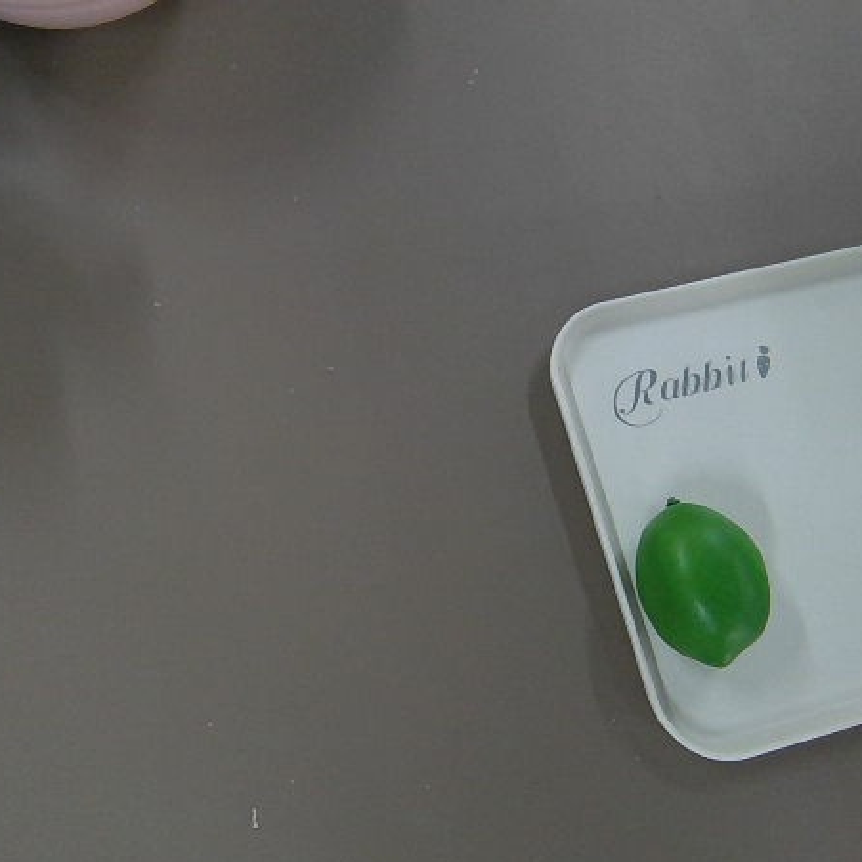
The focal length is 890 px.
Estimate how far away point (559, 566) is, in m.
0.420
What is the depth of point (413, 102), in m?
0.469
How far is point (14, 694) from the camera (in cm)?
39.2
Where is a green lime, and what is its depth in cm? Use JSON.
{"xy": [700, 568], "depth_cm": 38.0}
